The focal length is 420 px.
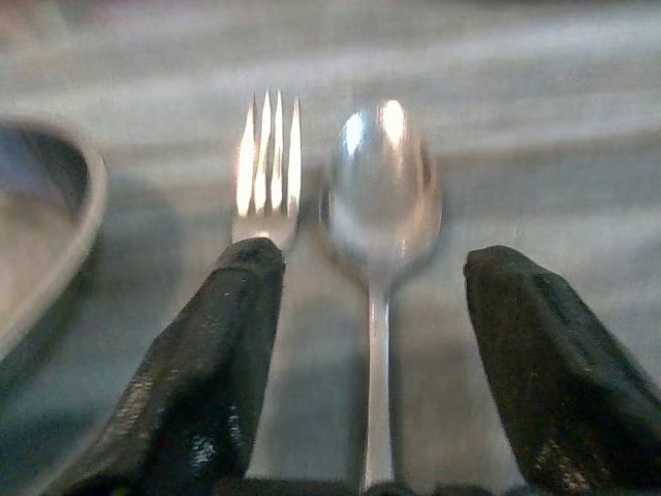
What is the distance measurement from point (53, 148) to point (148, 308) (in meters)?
0.067

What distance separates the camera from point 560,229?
0.130 m

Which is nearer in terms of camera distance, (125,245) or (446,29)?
(125,245)

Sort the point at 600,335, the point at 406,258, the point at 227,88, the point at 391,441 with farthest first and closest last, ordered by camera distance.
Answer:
the point at 227,88 → the point at 406,258 → the point at 391,441 → the point at 600,335

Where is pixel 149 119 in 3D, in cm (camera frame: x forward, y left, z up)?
(20.7, 8.9, 6.1)

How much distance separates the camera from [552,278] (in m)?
0.077

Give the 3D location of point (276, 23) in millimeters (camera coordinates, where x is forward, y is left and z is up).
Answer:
(298, 38, 156)

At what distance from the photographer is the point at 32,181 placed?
0.142 metres

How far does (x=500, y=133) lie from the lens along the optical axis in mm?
171

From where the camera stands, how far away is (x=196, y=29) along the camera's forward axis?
30.5cm

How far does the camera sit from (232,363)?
6.4 centimetres

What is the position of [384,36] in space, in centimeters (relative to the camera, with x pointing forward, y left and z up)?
(26.0, -3.4, 12.8)

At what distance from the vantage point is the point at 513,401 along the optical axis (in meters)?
0.082

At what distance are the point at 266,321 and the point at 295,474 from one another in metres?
0.032

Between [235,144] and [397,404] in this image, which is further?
[235,144]

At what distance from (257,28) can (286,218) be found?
8.30 inches

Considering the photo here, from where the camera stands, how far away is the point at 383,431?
9.2cm

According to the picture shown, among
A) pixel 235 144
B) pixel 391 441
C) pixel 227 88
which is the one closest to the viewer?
pixel 391 441

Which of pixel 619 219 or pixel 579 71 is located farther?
pixel 579 71

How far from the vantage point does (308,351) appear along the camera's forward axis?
0.353 ft

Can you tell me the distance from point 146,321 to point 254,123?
106mm

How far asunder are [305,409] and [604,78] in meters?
0.204

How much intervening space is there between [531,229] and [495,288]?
0.165 feet
